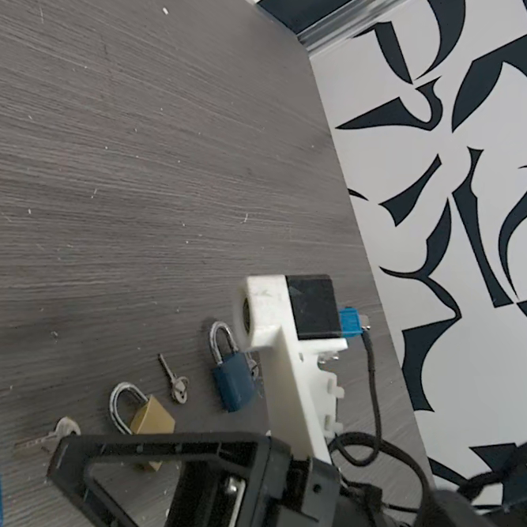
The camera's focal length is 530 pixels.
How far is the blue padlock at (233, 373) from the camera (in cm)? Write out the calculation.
True size ≈ 6.6 cm
Edge pixels: (224, 323), (240, 409)
Size in pixels = √((240 − 224)² + (409 − 323)²) = 87 px
Depth = focal length × true size / size in pixels = 530 × 6.6 / 87 = 40.2 cm
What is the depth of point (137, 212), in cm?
40.6
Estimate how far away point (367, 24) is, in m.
0.877
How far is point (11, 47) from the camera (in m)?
0.355
